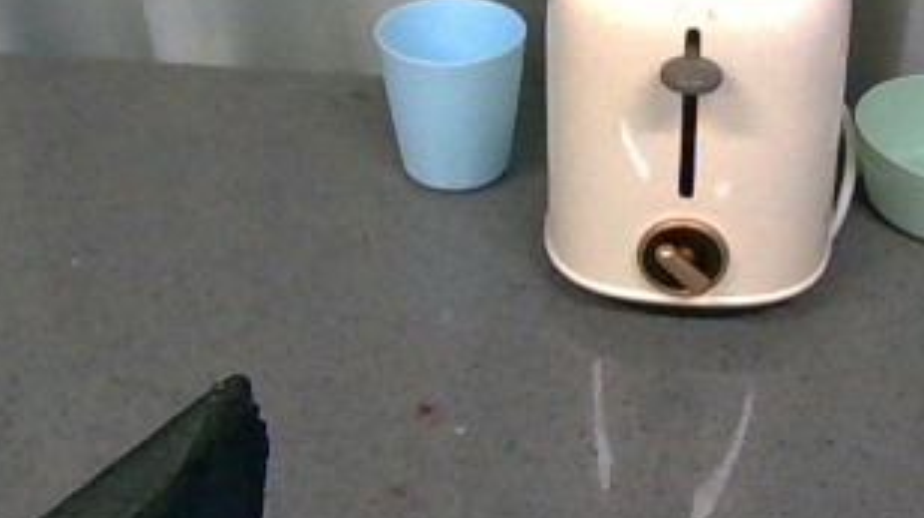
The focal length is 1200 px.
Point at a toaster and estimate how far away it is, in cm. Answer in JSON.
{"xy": [701, 166], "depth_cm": 50.3}
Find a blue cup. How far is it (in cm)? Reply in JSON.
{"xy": [456, 85], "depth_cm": 61.1}
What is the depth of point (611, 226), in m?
0.529
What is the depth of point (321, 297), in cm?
57.2
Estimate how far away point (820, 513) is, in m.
0.465
